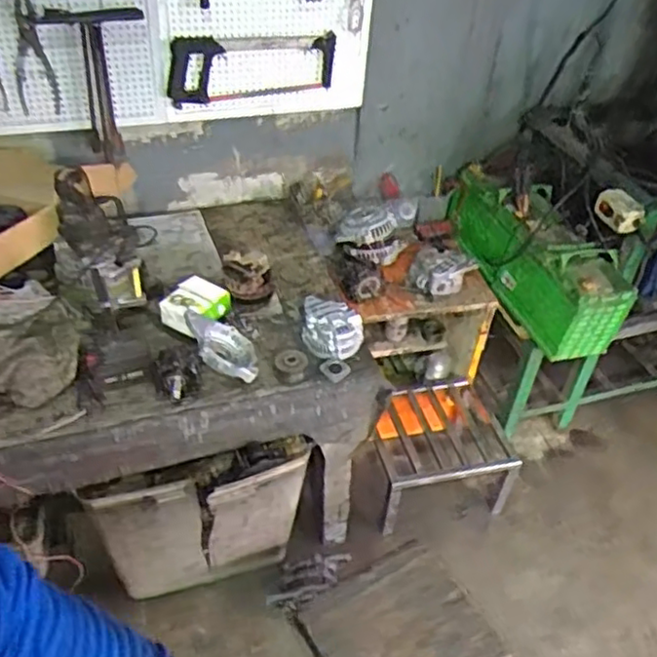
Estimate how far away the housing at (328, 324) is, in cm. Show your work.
Opposite edges: (332, 300), (332, 360)
True span: about 12.6 cm
Span in pixels = 360 - 300 = 60 px
Focal length: about 670 px
Depth = focal length * true span / span in pixels = 670 * 12.6 / 60 = 140.7 cm
